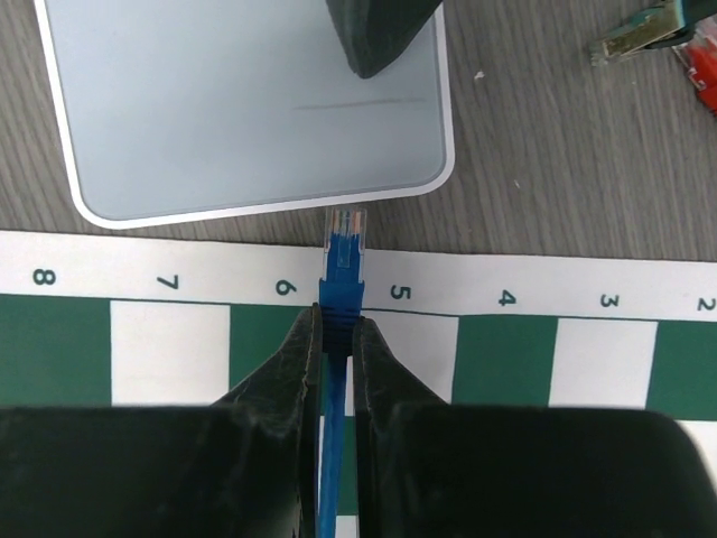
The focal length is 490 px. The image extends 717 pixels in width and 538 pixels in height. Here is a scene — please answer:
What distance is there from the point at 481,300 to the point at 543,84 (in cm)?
7.3

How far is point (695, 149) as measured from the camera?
16.5 centimetres

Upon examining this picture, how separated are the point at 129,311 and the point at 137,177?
42 millimetres

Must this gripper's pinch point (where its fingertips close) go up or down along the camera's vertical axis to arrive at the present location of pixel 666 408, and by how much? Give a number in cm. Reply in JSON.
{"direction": "down", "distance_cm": 3.4}

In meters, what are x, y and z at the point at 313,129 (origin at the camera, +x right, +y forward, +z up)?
(-0.014, 0.151, 0.044)

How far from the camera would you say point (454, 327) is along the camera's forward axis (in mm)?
163

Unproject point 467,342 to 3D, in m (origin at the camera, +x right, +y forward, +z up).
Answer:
(0.037, 0.164, -0.025)

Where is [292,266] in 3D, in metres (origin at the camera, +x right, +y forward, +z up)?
(-0.021, 0.155, 0.001)

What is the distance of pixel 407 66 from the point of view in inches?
5.90

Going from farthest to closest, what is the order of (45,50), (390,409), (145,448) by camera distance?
(45,50) > (390,409) > (145,448)

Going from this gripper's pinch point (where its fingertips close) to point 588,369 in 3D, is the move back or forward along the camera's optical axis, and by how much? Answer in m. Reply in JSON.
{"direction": "forward", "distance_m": 0.022}

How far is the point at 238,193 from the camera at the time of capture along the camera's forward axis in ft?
0.495

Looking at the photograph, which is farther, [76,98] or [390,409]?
[76,98]

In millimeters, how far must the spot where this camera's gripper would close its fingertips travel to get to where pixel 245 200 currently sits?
49

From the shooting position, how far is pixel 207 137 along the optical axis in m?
0.148

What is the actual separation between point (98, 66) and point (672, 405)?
22.4cm

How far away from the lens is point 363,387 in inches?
3.53

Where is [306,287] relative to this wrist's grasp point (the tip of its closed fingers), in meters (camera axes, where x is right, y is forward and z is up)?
(-0.011, 0.007, 0.011)

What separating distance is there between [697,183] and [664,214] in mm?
15

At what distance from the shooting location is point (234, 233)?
152mm

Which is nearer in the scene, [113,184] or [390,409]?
[390,409]

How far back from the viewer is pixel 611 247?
167 millimetres

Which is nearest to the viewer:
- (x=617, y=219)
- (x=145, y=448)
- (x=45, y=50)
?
(x=145, y=448)

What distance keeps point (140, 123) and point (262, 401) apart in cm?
10.5

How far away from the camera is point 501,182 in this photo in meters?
0.159

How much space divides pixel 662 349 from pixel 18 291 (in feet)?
0.709
